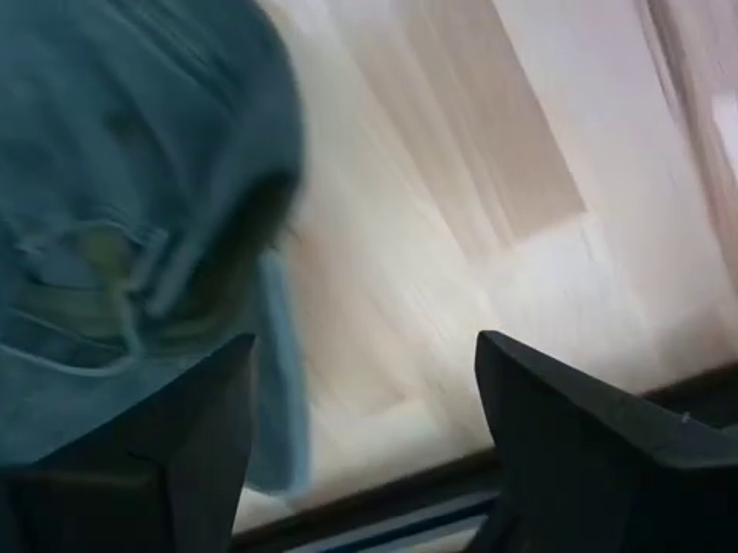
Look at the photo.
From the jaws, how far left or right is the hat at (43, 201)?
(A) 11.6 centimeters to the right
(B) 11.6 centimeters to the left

(B) 11.6 centimeters to the left

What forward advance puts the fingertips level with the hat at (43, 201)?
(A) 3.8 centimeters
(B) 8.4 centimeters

(B) 8.4 centimeters

